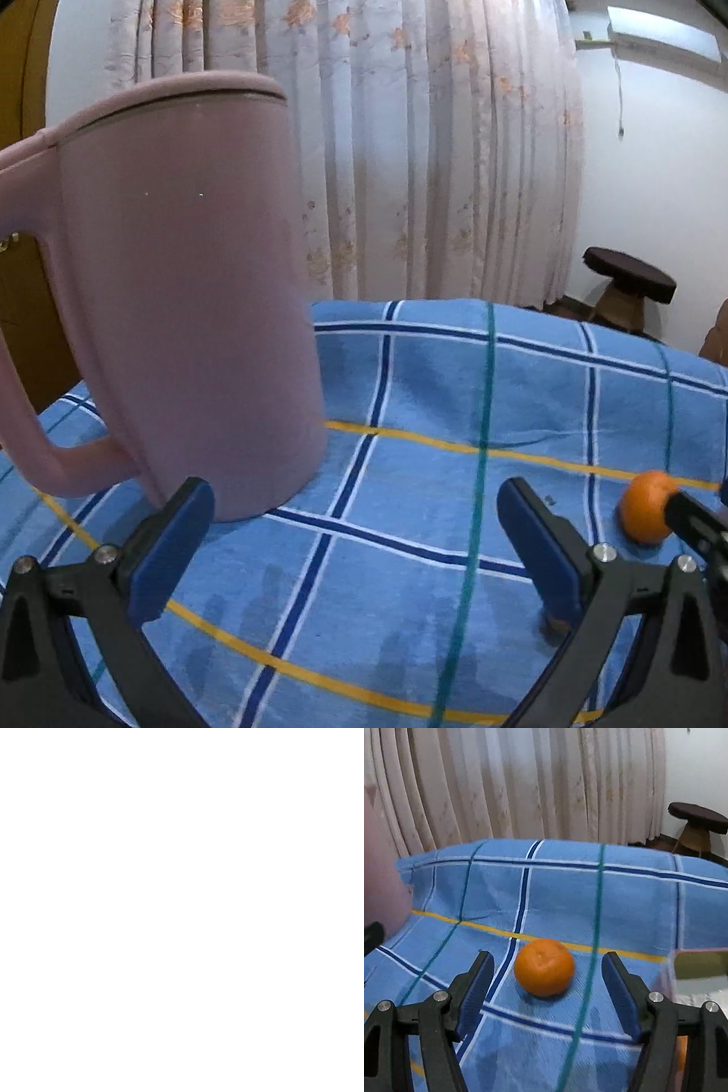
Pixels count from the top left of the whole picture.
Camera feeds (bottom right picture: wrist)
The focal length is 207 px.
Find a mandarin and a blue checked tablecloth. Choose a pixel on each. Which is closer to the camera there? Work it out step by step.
Mandarin: pixel (544, 967), depth ≈ 14.3 cm
Blue checked tablecloth: pixel (578, 898), depth ≈ 19.7 cm
Comparison: 14.3 < 19.7
Closer to the camera: mandarin
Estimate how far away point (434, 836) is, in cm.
77.0
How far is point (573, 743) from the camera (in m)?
0.897
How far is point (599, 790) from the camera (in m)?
1.222
